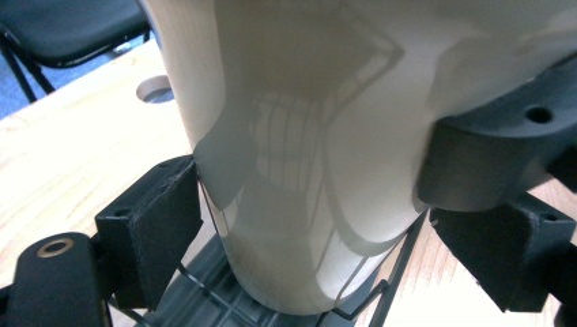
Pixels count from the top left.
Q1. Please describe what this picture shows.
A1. A shiny, light-coloured cup-like object stands on a dark rack between black gripper fingers, with a light wooden table and a dark chair behind it.

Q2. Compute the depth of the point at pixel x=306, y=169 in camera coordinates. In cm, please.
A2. 5.4

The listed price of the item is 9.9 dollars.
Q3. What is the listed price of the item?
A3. The listed price of the item is 9.9 dollars.

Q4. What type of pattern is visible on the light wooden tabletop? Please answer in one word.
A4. Grain

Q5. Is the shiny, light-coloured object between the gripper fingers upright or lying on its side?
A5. It is upright.

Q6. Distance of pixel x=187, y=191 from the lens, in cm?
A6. 8.2

